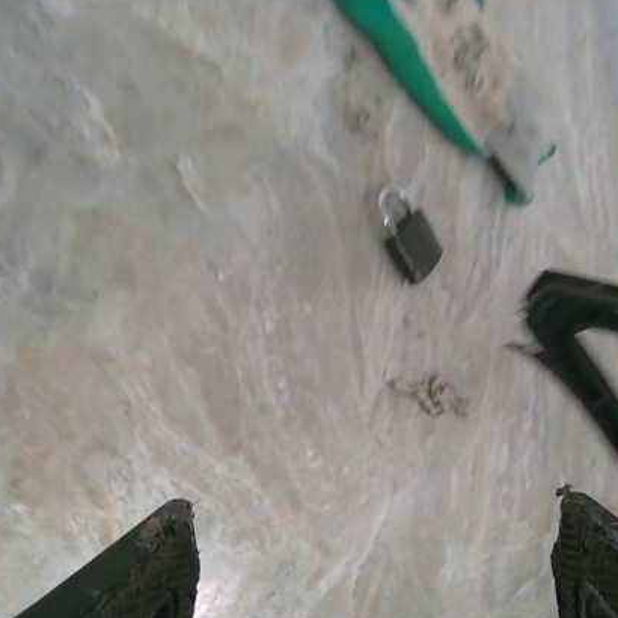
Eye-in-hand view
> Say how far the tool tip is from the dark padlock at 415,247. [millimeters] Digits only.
228
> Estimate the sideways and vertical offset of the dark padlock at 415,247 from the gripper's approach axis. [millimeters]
22 to the right, 34 down
